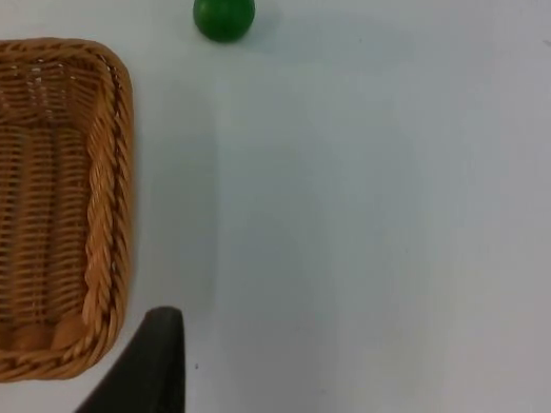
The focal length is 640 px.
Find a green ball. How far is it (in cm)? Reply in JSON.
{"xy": [224, 7], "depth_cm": 43.1}
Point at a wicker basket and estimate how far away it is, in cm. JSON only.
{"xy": [4, 138], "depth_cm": 41.6}
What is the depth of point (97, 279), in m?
0.338
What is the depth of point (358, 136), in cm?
43.6
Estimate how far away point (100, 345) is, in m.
0.317
